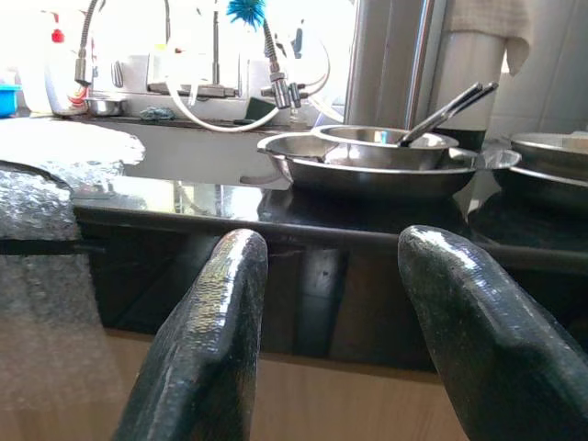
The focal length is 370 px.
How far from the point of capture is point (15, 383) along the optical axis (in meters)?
0.294

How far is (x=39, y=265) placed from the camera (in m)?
0.252

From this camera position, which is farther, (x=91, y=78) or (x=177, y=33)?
(x=177, y=33)

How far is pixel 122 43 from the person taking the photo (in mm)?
755

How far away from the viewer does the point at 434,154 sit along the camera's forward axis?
10.80 inches

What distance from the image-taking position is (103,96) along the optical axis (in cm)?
77.4

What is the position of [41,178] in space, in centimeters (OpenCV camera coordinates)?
(-17.3, -2.2, 25.2)

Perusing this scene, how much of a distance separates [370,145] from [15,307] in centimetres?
28.6

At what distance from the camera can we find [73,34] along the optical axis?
73.7 cm

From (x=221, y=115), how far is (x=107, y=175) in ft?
1.649

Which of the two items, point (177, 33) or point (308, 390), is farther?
point (177, 33)

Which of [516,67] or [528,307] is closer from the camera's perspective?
[528,307]

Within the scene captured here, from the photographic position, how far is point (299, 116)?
28.24 inches

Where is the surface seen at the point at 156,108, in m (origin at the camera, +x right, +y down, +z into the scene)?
(-0.278, -0.207, 0.745)

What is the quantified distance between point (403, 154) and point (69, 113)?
0.735m

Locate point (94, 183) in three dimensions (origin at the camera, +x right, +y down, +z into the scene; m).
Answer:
(-0.145, -0.020, 0.266)

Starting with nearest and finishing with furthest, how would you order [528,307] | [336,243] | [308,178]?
[528,307]
[336,243]
[308,178]

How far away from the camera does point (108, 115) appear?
0.761 meters

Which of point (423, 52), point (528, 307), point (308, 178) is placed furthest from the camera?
point (423, 52)

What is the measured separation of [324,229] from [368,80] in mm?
293

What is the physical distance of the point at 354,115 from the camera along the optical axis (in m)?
0.480

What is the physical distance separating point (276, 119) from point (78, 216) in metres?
0.520

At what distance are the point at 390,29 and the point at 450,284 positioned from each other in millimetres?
430
